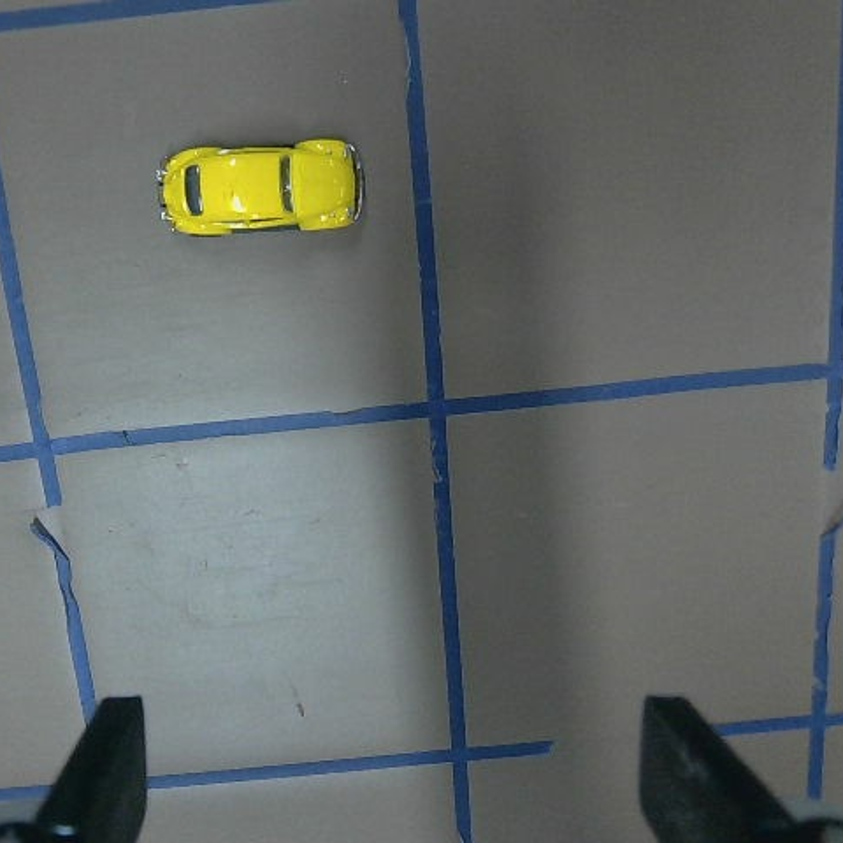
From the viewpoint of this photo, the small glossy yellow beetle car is 43.8 cm away.
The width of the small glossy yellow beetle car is 4.2 cm.
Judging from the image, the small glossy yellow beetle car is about 11.2 cm long.
